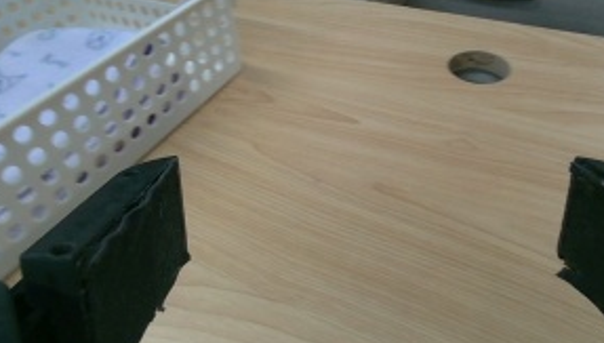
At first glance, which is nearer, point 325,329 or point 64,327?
point 64,327

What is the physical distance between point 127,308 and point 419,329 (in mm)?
168

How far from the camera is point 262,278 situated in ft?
0.79

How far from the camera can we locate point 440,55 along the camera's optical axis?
37.5 centimetres

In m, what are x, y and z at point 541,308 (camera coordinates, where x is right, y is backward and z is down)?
(0.113, -0.211, 0.065)

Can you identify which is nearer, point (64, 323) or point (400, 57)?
point (64, 323)

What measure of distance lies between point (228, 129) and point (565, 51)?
28.2cm

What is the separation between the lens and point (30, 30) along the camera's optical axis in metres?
0.42

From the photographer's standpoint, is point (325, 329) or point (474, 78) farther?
point (474, 78)

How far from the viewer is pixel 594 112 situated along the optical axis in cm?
30.3

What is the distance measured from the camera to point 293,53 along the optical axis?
1.314 feet

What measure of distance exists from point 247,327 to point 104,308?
6.50 inches

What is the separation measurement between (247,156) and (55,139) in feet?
0.37

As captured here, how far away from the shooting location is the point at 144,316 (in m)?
0.08

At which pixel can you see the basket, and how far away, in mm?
(45, 95), 239 mm

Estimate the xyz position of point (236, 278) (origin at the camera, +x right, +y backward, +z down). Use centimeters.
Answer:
(-3.3, -24.3, 5.5)

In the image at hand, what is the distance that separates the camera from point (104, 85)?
0.27m

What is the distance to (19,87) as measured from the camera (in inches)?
13.22
